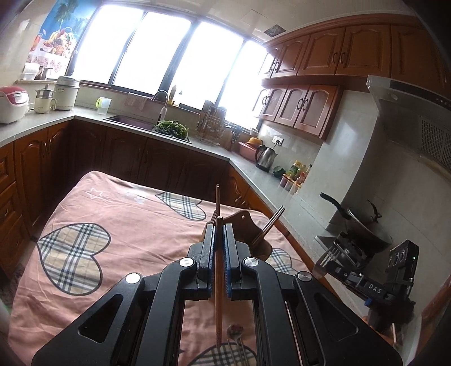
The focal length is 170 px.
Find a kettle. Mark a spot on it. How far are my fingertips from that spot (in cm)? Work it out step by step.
Where the fingertips would meet: pixel (216, 230), depth: about 13.1 cm
Kettle: pixel (267, 156), depth: about 162.9 cm
Forward = object depth - fingertip depth = 162.9 - 13.1 = 149.8 cm
Right of the fingertips: about 48.5 cm
Down from the fingertips: about -30.5 cm
Distance = sqrt(forward^2 + right^2 + down^2) = sqrt(149.8^2 + 48.5^2 + (-30.5)^2) = 160.4 cm
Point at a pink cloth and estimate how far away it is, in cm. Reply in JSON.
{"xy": [151, 235], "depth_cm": 43.1}
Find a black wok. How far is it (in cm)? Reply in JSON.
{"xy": [364, 228], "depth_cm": 52.5}
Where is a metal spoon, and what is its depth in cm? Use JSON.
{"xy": [235, 329], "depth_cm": 25.1}
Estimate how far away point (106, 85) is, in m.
1.50
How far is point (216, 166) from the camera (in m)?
1.52
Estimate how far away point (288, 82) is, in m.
1.30
